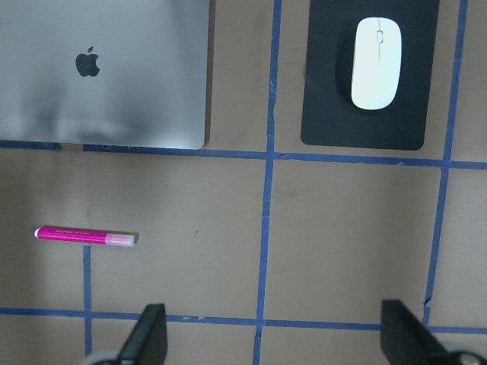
To grab the mouse, do I steer left or right?
1. right
2. left
=> 1
What advance is still needed to bring the fingertips level with the mouse?
1. 30.0 cm
2. 42.1 cm
3. 21.3 cm
=> 1
Give the up/down error between the gripper's forward axis and the mouse, measured in the wrist camera view.
1. down 18.8 cm
2. up 18.8 cm
=> 2
